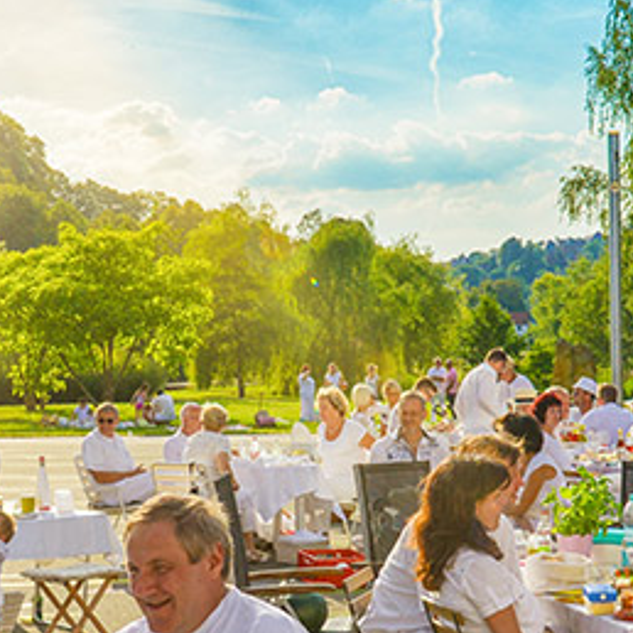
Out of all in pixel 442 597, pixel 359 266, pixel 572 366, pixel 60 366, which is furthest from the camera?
pixel 359 266

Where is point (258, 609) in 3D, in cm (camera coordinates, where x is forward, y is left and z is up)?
(354, 15, -78)

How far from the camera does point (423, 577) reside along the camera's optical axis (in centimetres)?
524

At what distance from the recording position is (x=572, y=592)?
6123 millimetres

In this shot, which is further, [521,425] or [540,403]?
[540,403]

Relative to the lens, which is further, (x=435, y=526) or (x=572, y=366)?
(x=572, y=366)

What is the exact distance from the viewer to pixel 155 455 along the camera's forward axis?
27.3 m

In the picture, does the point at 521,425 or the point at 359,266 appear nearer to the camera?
the point at 521,425

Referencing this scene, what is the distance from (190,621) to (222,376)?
177 feet

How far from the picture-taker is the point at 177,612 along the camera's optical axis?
3492mm

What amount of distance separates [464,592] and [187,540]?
186cm

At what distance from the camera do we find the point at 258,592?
25.4 feet

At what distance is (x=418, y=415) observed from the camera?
35.4ft

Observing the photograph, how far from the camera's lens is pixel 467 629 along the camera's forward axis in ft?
16.8

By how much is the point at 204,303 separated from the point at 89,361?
155 inches

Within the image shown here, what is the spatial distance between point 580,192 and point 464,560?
36323mm

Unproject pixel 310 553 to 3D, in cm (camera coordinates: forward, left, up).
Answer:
(996, 4, -178)

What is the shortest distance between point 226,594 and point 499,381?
38.0 feet

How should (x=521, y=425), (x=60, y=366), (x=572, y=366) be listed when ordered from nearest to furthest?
(x=521, y=425)
(x=572, y=366)
(x=60, y=366)

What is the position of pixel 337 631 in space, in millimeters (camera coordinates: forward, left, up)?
(6803, -110, -1622)

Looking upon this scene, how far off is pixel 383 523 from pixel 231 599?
5.11 meters

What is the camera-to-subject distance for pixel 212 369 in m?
57.1

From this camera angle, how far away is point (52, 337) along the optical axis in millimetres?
39660
